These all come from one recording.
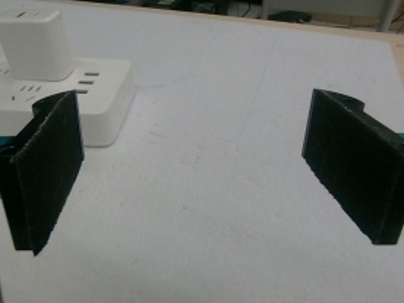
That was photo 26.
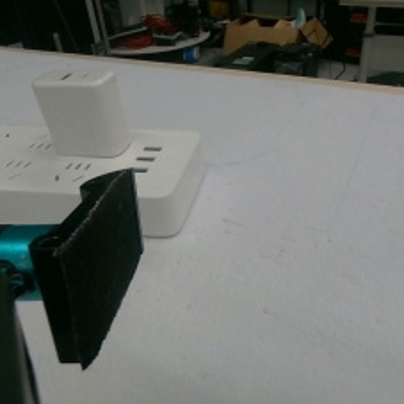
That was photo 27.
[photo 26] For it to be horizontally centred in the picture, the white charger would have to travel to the right.
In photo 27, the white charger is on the left.
